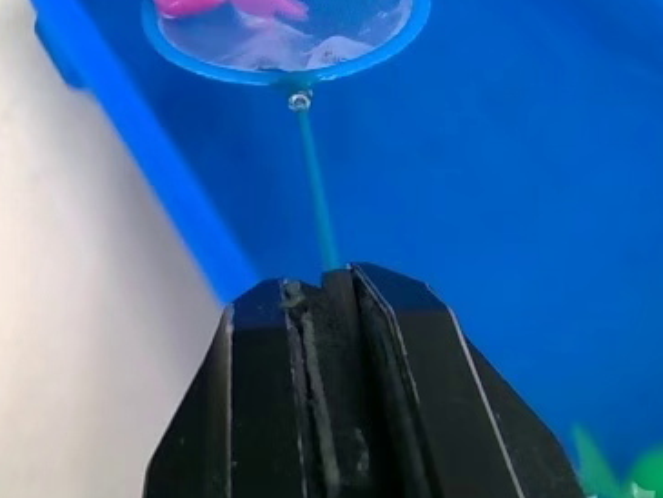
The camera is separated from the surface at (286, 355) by 69 mm.
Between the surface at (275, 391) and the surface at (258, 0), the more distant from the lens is the surface at (258, 0).
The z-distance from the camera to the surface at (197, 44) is 212 mm.
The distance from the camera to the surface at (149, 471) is 60 mm.
